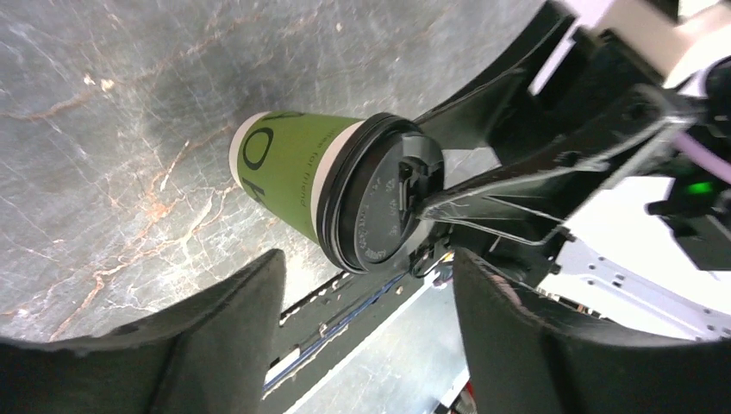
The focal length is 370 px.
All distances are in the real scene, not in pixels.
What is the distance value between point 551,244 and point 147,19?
1.420 feet

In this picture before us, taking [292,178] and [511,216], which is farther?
[511,216]

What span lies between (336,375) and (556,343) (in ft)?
1.351

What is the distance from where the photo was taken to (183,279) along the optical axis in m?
0.247

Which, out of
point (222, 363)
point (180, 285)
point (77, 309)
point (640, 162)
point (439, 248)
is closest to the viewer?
point (222, 363)

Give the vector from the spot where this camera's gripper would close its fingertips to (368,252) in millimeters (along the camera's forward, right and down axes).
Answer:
(40, 0, 4)

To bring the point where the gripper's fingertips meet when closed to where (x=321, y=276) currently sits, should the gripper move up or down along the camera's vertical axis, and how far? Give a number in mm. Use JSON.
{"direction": "down", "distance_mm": 47}

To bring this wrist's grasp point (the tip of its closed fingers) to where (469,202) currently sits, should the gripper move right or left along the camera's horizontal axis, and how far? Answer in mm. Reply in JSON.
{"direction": "right", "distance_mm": 56}

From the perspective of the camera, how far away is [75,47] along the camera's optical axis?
0.554 ft

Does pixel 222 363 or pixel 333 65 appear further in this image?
pixel 333 65

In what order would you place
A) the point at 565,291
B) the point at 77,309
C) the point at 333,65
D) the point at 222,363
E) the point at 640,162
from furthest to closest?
the point at 565,291 → the point at 333,65 → the point at 77,309 → the point at 640,162 → the point at 222,363

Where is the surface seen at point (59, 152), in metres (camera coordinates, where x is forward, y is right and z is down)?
(0.176, -0.149, -0.027)

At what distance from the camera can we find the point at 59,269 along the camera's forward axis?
0.191 meters

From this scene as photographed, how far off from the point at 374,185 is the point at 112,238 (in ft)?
0.498

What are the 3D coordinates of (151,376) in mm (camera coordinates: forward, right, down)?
(57, -34, 26)

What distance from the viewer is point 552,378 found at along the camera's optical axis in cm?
6.4

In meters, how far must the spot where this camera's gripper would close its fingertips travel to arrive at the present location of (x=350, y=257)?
0.033

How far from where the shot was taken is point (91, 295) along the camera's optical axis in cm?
20.7

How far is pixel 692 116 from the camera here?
16.4cm

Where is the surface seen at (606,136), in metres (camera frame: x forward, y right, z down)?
(0.172, 0.109, -0.033)

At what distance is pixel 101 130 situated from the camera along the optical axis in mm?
186

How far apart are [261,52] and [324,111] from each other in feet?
0.229

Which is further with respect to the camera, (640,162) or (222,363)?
(640,162)

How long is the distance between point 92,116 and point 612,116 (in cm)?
25.0

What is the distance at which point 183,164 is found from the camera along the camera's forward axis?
0.733 feet

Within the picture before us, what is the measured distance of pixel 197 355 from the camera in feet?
0.236

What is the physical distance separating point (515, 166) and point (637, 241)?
24.59 inches
